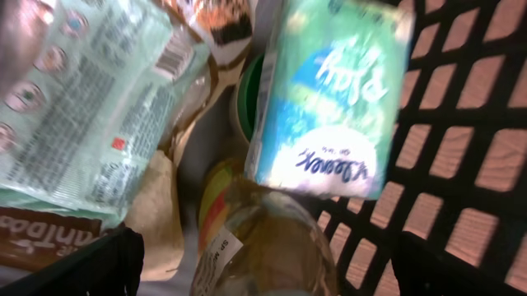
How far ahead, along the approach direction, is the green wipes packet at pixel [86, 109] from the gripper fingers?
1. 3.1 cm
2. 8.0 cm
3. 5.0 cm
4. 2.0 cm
3
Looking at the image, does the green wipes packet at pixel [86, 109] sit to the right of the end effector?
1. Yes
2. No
2
